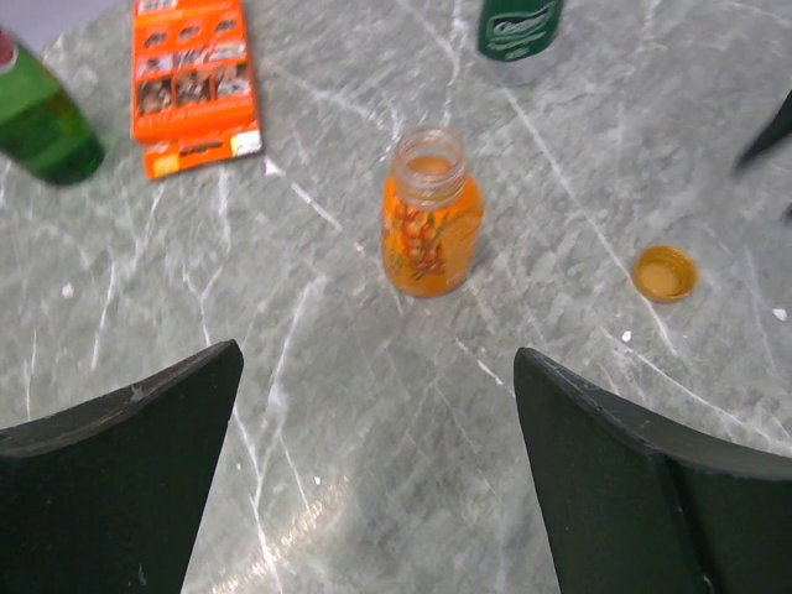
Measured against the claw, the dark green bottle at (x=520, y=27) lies right.
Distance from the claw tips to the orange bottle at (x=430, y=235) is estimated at 0.14 m.
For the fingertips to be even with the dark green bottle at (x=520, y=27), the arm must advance 0.31 m.
